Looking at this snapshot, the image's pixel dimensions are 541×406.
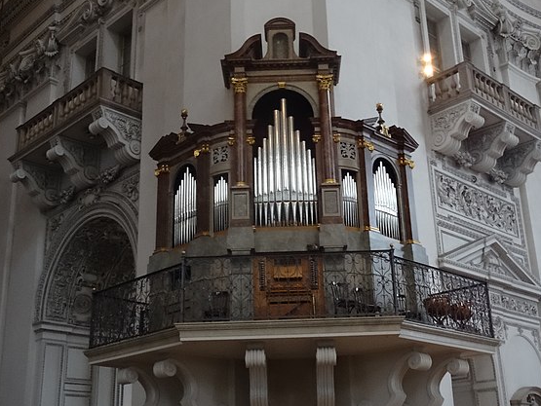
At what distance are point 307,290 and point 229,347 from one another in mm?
1007

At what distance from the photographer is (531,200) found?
13974mm

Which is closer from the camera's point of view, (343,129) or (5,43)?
(343,129)

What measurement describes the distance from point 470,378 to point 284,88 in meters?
5.92

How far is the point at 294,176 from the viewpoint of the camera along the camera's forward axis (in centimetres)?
843

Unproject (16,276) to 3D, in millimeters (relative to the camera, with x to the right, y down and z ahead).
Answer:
(-4810, 1400, 14071)

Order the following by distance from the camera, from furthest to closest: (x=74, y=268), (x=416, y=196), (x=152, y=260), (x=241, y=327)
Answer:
1. (x=74, y=268)
2. (x=416, y=196)
3. (x=152, y=260)
4. (x=241, y=327)

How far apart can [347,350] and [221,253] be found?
173 cm

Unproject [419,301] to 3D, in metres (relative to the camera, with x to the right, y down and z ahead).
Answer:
(1.66, 1.10, 8.30)

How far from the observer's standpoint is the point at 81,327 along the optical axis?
44.9 feet

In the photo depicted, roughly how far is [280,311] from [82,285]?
22.9 ft

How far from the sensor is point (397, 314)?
7343mm

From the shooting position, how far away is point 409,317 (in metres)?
8.00

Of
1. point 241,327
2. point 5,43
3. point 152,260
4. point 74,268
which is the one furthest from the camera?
point 5,43

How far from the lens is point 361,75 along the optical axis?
10.2m

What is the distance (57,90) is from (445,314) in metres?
9.57

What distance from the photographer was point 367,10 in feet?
35.9

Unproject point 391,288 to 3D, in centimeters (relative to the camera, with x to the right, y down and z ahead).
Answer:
(132, 93, 811)

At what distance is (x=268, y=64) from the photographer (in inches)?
347

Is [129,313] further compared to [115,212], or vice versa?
[115,212]

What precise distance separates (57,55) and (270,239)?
8.64 metres

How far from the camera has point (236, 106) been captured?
8.66 m

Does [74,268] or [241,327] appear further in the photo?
[74,268]
